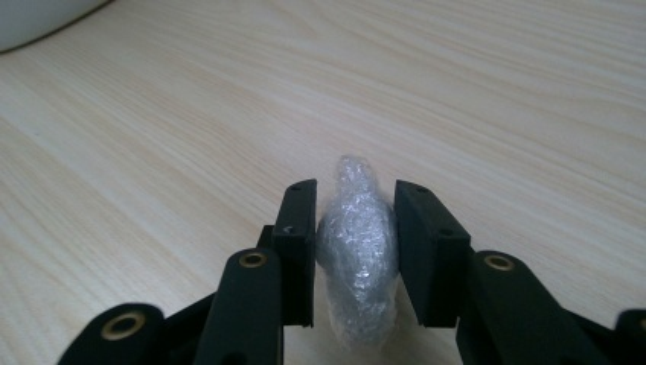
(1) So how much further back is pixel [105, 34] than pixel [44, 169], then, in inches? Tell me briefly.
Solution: Relative to the camera, pixel [105, 34] is deeper than pixel [44, 169] by 1.7 inches.
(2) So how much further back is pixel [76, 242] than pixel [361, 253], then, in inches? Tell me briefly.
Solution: Relative to the camera, pixel [76, 242] is deeper than pixel [361, 253] by 1.7 inches.
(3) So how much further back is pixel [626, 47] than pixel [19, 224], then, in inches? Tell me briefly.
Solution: Relative to the camera, pixel [626, 47] is deeper than pixel [19, 224] by 0.9 inches.
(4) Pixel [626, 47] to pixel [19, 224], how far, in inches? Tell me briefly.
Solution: From pixel [626, 47] to pixel [19, 224] it is 11.4 inches.
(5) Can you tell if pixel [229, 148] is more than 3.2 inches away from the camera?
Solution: yes
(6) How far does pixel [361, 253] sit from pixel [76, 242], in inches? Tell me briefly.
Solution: Pixel [361, 253] lies at a distance from pixel [76, 242] of about 4.7 inches.
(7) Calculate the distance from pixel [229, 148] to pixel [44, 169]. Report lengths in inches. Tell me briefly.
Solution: Taking depth into account, pixel [229, 148] and pixel [44, 169] are 3.4 inches apart.
